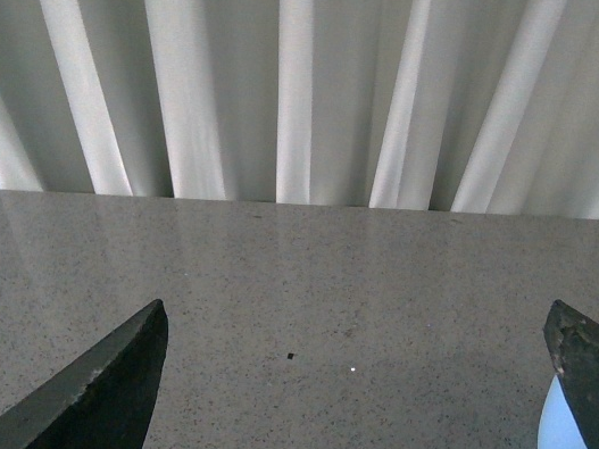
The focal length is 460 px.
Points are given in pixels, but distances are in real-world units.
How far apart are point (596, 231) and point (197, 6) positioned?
0.588 metres

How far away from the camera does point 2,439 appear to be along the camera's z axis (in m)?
0.062

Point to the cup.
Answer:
(567, 443)

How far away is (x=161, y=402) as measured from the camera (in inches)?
14.85

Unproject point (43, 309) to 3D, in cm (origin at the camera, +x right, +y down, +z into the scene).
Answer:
(-26.0, 8.7, 46.5)

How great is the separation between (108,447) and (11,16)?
25.60 inches

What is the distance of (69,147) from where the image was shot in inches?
26.06

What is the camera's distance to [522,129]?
1.860ft

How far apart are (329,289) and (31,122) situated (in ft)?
1.593

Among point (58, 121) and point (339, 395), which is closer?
point (339, 395)

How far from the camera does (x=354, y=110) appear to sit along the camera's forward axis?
1.953 feet

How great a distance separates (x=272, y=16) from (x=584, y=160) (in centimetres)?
46.0

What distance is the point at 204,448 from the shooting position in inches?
13.57

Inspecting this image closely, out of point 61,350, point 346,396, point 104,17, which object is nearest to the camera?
point 346,396

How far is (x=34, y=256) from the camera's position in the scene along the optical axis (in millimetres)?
541

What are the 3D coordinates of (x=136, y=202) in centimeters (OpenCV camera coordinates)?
(-23.0, -3.1, 64.7)

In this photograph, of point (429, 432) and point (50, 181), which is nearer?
point (429, 432)

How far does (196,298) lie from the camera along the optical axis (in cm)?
48.3
